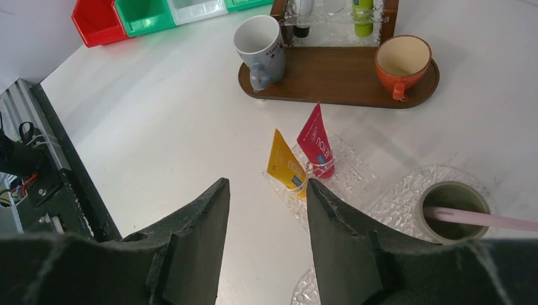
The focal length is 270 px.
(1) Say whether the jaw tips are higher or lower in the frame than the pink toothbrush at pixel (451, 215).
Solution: Higher
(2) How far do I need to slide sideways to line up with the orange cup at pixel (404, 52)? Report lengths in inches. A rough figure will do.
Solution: 7 inches right
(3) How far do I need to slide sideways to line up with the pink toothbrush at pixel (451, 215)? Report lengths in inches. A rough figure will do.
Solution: 8 inches right
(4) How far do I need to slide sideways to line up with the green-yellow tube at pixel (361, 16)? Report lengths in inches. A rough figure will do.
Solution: 5 inches right
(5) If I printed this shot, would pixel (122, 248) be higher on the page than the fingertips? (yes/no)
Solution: No
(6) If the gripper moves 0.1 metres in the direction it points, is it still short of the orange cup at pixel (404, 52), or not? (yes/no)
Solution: Yes
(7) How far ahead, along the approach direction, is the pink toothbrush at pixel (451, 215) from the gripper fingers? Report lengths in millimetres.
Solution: 50 millimetres
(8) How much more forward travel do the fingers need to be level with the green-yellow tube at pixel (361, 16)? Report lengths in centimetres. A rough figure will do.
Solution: 33 centimetres
